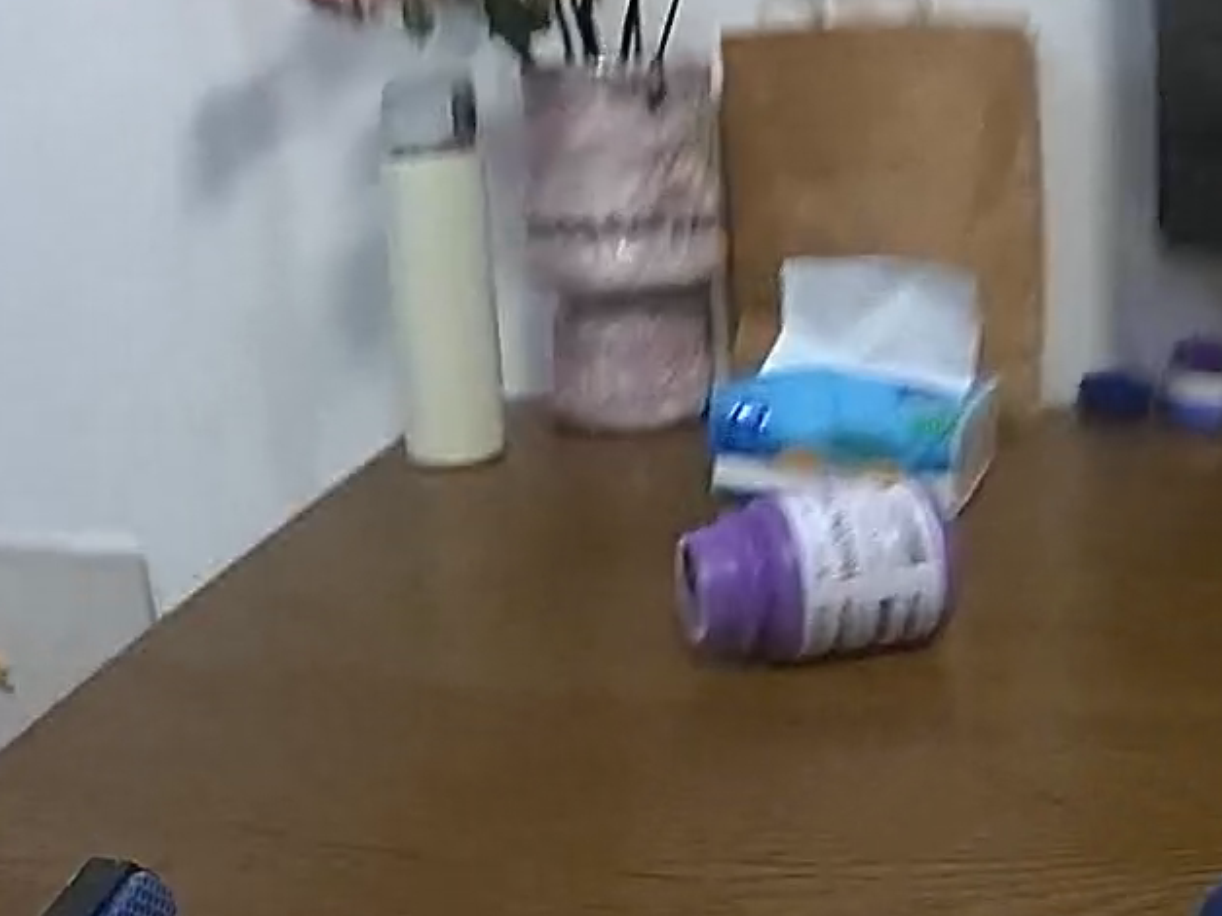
If the wrist camera were aimed at the purple cup, which way should it pan to aim at the white flask, right or left?

left

To keep the purple cup from colliding with the white flask, which sideways direction in the image should it not be moved, left or right?

left

Suppose a lens blur is added that grows stronger with distance from the camera. Which of the white flask or the purple cup would be less blurred?

the purple cup

